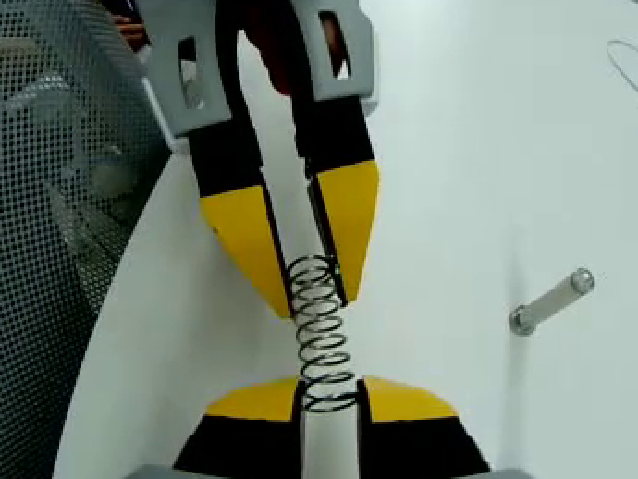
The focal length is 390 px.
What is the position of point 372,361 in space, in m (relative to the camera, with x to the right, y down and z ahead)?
(0.025, 0.058, 0.177)

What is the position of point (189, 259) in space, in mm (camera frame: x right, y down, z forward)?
(-68, 12, 197)

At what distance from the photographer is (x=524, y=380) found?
17.3 cm

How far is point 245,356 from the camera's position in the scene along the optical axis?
176mm

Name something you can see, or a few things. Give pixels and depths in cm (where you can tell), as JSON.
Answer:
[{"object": "small steel spring", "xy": [319, 330]}, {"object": "bare metal pin", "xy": [550, 300], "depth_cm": 15.5}]

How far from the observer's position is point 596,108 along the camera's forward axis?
28.1 cm

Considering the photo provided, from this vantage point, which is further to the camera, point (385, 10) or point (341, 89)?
point (385, 10)

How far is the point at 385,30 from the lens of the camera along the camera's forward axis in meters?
0.305

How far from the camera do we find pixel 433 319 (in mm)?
188

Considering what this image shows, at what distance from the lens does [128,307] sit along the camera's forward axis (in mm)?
182

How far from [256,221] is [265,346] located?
78 mm

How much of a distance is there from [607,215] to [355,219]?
216 millimetres

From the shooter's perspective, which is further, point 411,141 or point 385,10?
point 385,10

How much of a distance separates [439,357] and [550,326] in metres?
0.070

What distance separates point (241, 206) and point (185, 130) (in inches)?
1.22

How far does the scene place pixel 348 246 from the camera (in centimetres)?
12.9

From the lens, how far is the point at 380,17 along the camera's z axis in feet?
1.037

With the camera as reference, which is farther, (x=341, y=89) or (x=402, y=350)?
(x=402, y=350)
